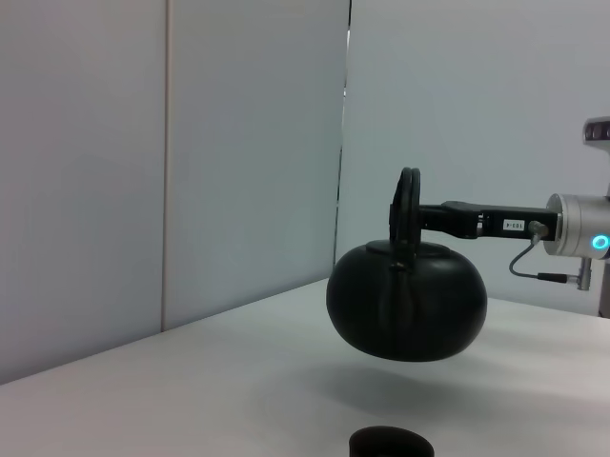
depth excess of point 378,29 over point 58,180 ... 42 cm
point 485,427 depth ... 45 cm
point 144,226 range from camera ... 60 cm
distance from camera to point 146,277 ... 62 cm
